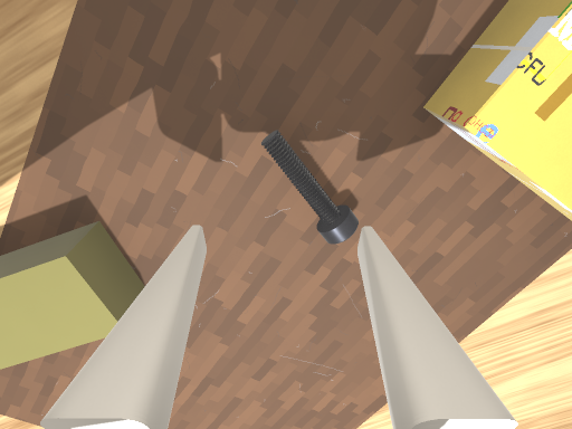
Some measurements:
Camera-to-bolt @ [332, 217] range (centimetres)? Roughly is fine. Return JSON.
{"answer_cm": 19}
Camera-to-spot at pixel [152, 181] range (centimetres)? Roughly is fine. Return JSON.
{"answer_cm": 20}
Camera-to-spot at pixel [229, 125] range (centimetres)? Roughly is fine. Return JSON.
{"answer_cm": 19}
